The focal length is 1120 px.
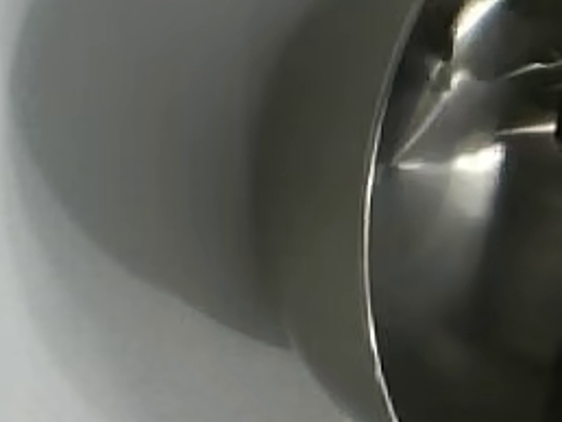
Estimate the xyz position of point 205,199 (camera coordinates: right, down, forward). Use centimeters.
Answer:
(-2.6, -0.4, 38.0)

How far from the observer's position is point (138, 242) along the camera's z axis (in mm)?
366

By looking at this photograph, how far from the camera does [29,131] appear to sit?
0.332m

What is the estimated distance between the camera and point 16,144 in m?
0.329

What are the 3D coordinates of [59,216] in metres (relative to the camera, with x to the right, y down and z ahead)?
(-0.069, 0.002, 0.344)

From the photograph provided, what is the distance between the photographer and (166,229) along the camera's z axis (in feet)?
1.219

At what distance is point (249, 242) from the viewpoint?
0.401 m

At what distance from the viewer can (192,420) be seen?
1.285 ft

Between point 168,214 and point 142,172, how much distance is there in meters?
0.018

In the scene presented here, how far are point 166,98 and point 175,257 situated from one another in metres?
0.054

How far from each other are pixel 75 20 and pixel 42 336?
9.9 cm

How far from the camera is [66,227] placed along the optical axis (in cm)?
34.6

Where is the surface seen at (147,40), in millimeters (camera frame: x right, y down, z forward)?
(-43, -54, 354)

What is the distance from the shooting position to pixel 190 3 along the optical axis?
36.2 cm

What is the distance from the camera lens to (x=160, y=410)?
0.379 meters
